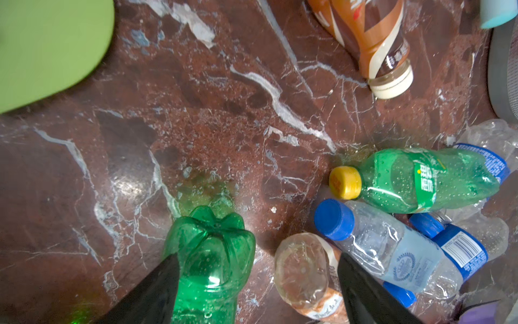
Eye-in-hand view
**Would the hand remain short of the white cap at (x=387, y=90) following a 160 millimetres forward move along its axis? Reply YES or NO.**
NO.

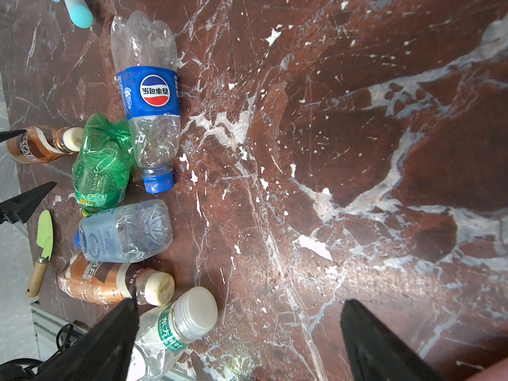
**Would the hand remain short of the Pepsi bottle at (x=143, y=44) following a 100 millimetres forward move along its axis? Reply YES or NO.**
YES.

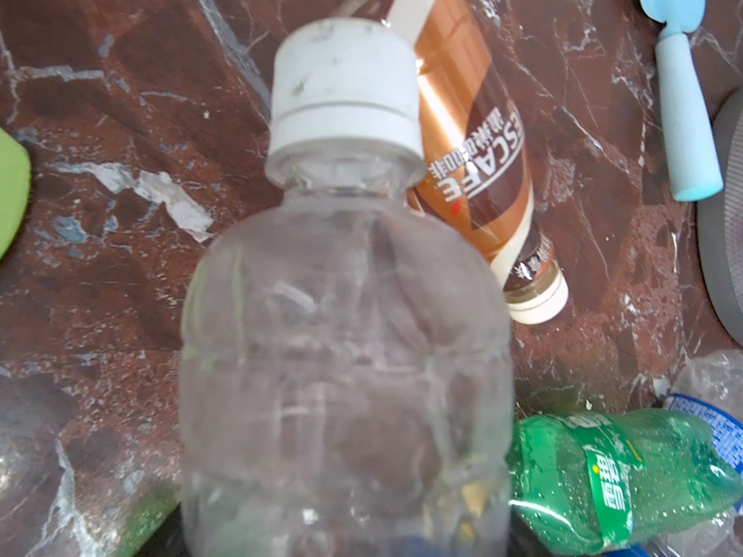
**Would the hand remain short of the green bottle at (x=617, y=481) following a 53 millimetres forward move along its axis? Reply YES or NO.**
YES.

